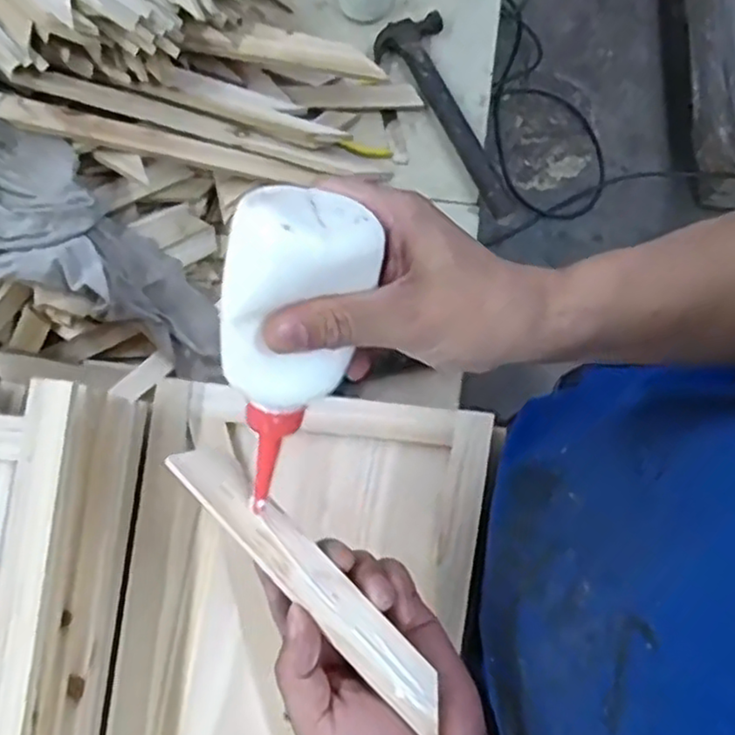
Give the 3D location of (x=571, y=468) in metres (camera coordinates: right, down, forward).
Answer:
(0.124, 0.061, 0.414)

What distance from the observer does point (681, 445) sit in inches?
13.46

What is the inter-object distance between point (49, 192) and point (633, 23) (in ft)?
4.416

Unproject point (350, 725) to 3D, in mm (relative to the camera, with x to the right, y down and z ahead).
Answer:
(-8, 175, 347)

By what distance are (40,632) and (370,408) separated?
25.5 cm

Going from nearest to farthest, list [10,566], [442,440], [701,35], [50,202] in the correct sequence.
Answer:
[10,566] → [442,440] → [50,202] → [701,35]

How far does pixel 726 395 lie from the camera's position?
33.7 centimetres

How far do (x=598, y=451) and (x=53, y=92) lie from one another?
2.030ft

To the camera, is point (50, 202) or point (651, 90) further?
point (651, 90)

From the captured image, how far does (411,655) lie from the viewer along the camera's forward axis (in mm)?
368

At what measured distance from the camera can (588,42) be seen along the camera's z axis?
149.4 centimetres

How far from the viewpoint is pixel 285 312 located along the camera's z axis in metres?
0.295

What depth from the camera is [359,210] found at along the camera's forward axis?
29.6 cm

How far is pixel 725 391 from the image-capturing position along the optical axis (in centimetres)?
34.0

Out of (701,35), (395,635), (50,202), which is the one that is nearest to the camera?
(395,635)

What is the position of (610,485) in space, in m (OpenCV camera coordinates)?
(0.133, 0.064, 0.370)

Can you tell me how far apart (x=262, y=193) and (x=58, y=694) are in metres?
0.360

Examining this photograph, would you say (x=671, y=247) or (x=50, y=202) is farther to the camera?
(x=50, y=202)

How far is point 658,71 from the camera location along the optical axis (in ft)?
4.645

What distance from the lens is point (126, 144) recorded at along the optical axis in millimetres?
675

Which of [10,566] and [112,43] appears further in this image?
[112,43]

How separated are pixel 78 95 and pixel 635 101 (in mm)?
1196

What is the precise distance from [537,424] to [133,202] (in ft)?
1.628
